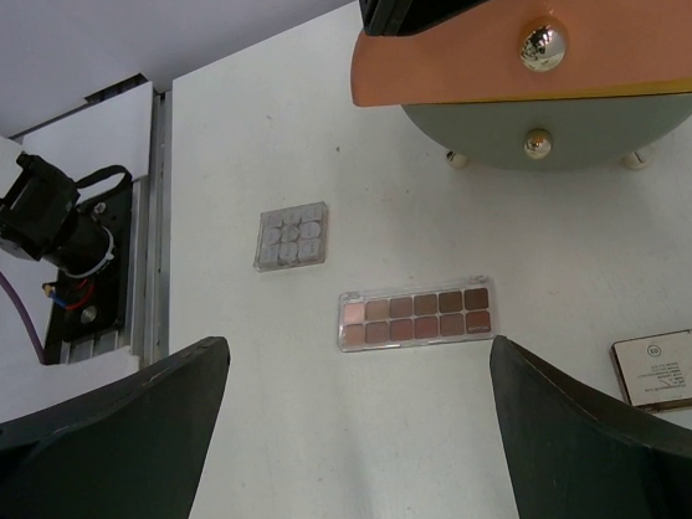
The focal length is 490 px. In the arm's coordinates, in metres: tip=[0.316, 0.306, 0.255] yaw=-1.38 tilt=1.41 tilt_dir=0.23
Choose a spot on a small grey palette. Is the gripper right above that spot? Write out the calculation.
Small grey palette: at (292, 240)
Spot straight below the gripper: (454, 478)
Error right in the picture ~ -0.139 m
Error up in the picture ~ 0.223 m
Picture right, in the arm's axes = (cos(yaw), sin(yaw)) = (cos(-1.38), sin(-1.38)) = (0.190, -0.982)
Picture up, in the arm's axes = (-sin(yaw), cos(yaw)) = (0.982, 0.190)
Move = error right * picture right + error up * picture up = -0.139 * (0.190, -0.982) + 0.223 * (0.982, 0.190) = (0.193, 0.179) m
New position = tip + move = (0.316, 0.306) + (0.193, 0.179) = (0.509, 0.485) m
Distance to move = sqrt(0.193**2 + 0.179**2) = 0.263 m
Lined up (within 0.02 m)? 0.263 >= 0.02, so no
